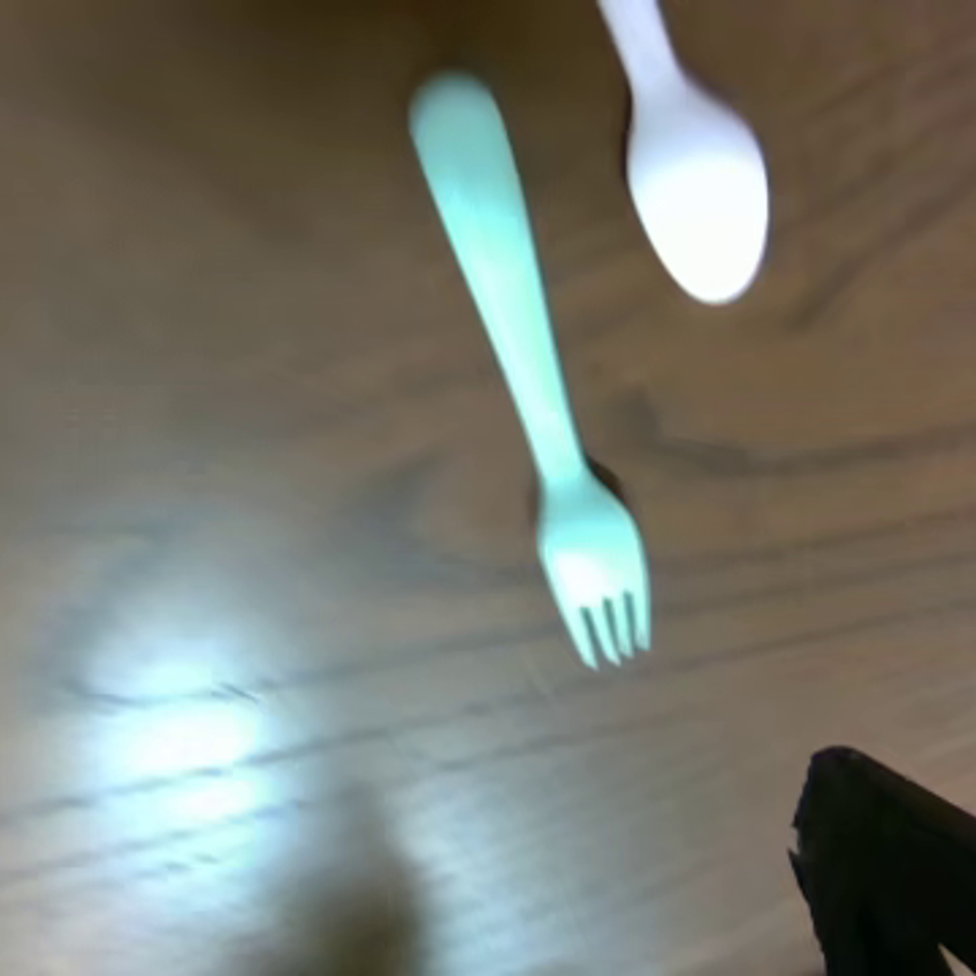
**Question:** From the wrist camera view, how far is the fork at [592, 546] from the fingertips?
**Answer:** About 6.2 in straight-line.

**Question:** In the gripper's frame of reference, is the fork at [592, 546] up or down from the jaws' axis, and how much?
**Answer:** It's 1.7 in down.

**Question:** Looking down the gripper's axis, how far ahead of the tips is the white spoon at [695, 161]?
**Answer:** Approximately 6.4 in.

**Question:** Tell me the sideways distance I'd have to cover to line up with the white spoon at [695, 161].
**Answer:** Estimate: 3.1 in to the right.

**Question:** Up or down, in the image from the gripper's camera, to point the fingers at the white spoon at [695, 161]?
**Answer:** Up from the camera's view.

